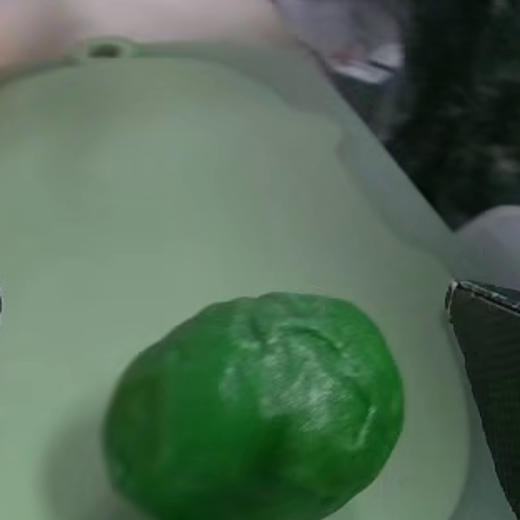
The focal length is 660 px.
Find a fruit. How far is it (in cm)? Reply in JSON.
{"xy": [257, 412], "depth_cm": 12.8}
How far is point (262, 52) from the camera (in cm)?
35.0
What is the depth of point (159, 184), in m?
0.263
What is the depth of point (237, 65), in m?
0.338
